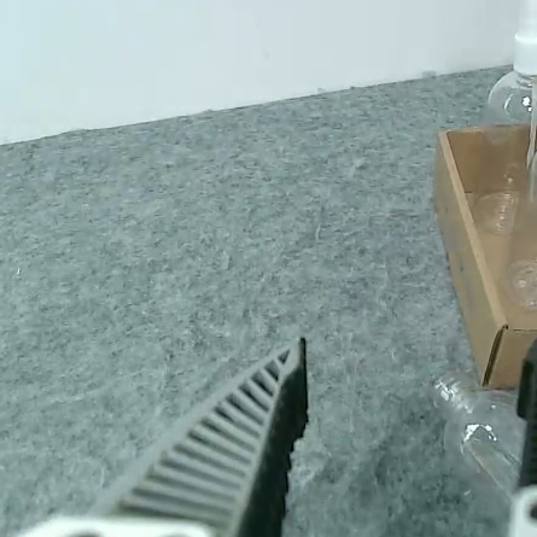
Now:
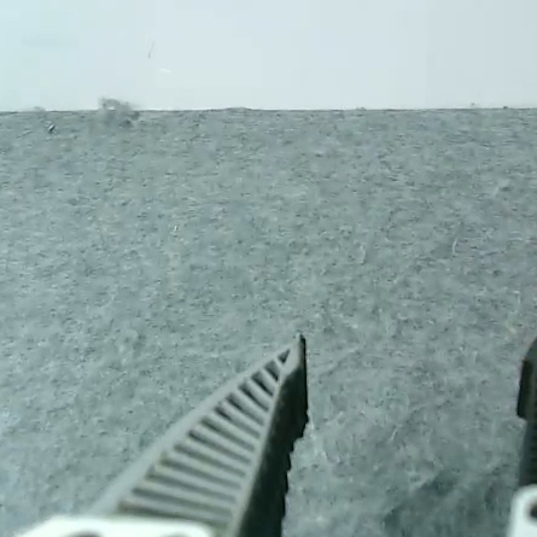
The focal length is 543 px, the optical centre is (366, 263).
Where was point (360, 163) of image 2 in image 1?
[213, 167]
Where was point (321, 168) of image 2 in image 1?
[173, 179]
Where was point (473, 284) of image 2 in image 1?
[341, 266]
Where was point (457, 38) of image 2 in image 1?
[289, 25]
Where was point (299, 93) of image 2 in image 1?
[138, 104]
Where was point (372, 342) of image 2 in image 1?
[246, 346]
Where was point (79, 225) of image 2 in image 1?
out of view
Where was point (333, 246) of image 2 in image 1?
[195, 257]
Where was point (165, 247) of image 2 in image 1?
[10, 294]
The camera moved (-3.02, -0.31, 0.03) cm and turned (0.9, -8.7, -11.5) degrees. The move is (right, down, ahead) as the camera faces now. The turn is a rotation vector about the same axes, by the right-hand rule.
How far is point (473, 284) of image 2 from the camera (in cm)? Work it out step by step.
Same point in image 1: (341, 266)
Lens distortion: small
Corrected for the turn = (341, 266) rotated by (-0.9, 8.7, 11.5) degrees = (422, 278)
Disparity in x = 422 - 473 = -51 px
Pixels from centre = 422 - 366 = 56 px
Depth = (focal length * move right - pixels from centre * move ahead) / disparity = (543 * (-3.02) - 56 * 0.03) / (-51) = (-1639.86 - 1.68) / (-51) = -1641.54 / (-51) = 32.2 cm
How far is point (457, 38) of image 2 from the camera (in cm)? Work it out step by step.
Same point in image 1: (289, 25)
Lens distortion: small
Corrected for the turn = (289, 25) rotated by (-0.9, 8.7, 11.5) degrees = (419, 34)
Disparity in x = 419 - 457 = -38 px
Pixels from centre = 419 - 366 = 53 px
Depth = (focal length * move right - pixels from centre * move ahead) / disparity = (543 * (-3.02) - 53 * 0.03) / (-38) = (-1639.86 - 1.59) / (-38) = -1641.45 / (-38) = 43.2 cm
